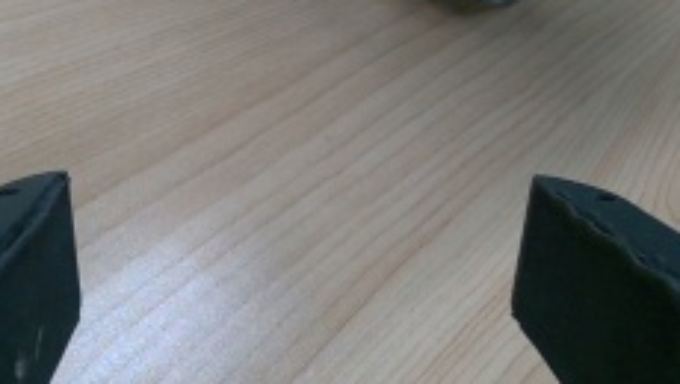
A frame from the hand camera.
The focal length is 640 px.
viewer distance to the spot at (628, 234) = 89 millimeters.
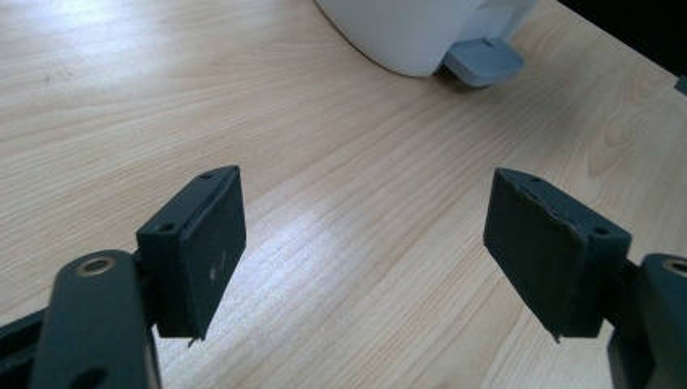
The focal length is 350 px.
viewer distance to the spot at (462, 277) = 194 millimeters.
